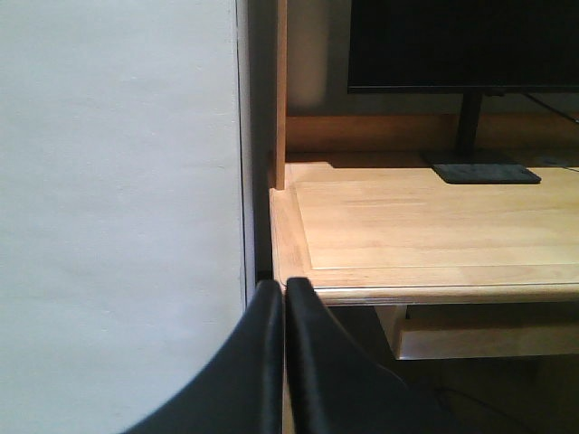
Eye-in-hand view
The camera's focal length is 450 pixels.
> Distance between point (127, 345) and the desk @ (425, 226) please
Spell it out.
Six hundred nineteen millimetres
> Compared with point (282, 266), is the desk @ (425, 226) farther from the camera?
Yes
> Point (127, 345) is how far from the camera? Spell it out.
Eight hundred ninety-one millimetres
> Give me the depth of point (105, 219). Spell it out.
Seven hundred eighty-two millimetres
